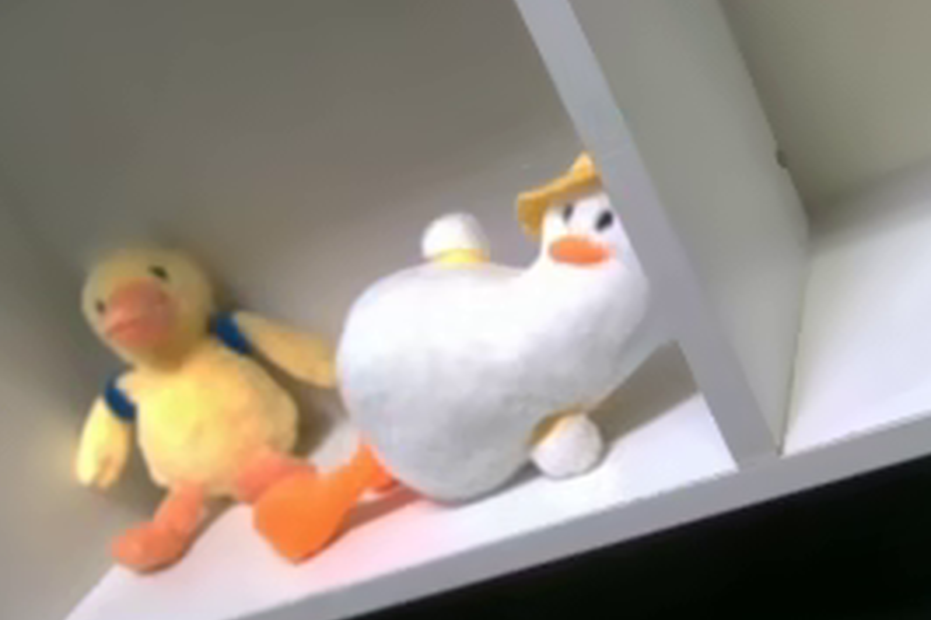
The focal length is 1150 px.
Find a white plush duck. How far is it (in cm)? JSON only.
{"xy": [484, 352], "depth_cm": 34.1}
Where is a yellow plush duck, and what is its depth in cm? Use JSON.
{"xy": [190, 390], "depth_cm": 45.7}
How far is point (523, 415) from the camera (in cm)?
35.0
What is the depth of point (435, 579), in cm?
35.8
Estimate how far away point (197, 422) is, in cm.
45.6
